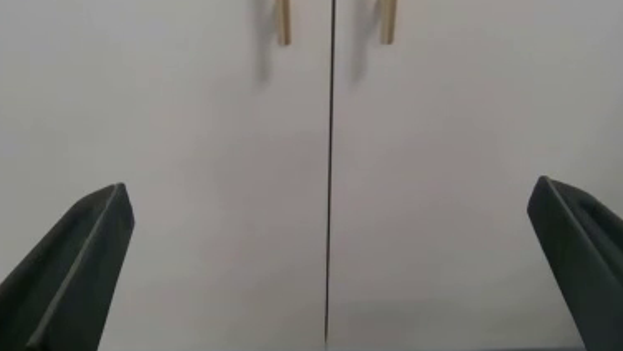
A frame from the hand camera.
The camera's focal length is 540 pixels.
- Report the depth value at point <211, 168>. (Unit: cm)
- 53.6 cm.
- Where along the depth axis is point <226, 144>, counting from the camera? (Unit: cm)
- 52.0 cm.
- Based on this photo, what's the distance between point <333, 139> and point <385, 323>? (Unit: cm)
- 29.6 cm.
